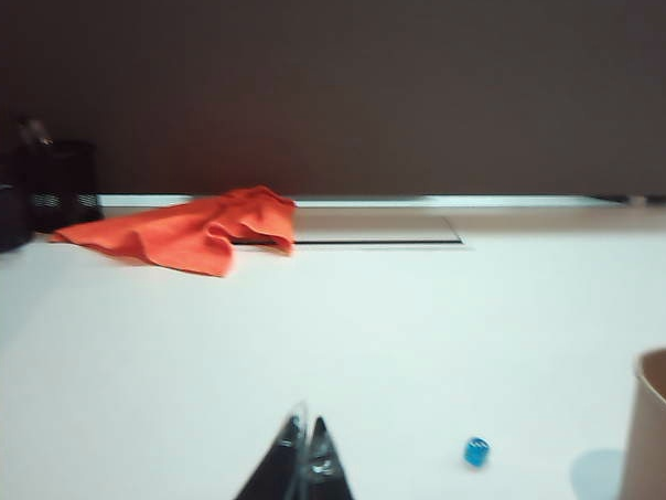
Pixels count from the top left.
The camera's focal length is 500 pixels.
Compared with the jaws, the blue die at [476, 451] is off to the right.
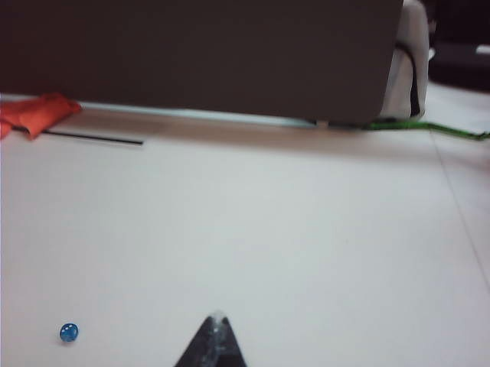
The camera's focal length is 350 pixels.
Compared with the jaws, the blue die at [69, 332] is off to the left.
